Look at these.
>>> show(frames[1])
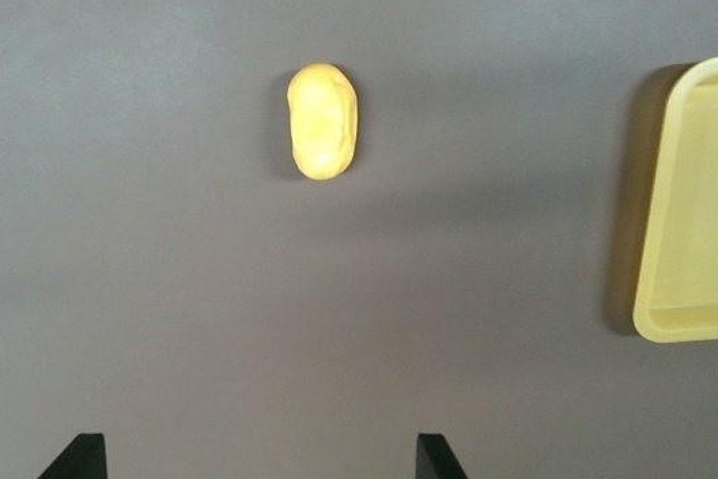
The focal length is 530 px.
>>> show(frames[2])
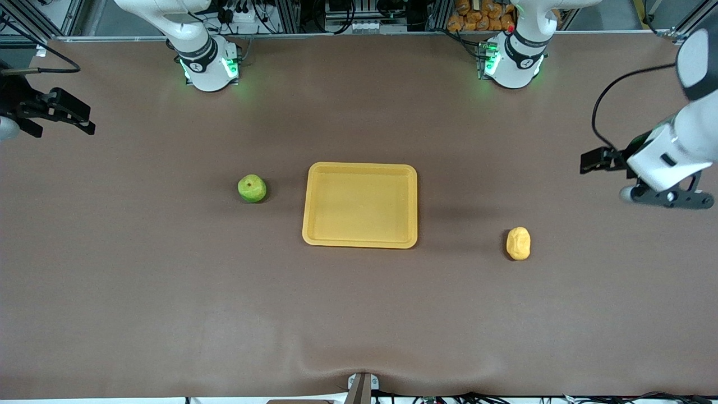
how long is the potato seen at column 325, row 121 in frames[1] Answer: approximately 8.9 centimeters
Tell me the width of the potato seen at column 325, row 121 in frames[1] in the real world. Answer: approximately 5.5 centimeters
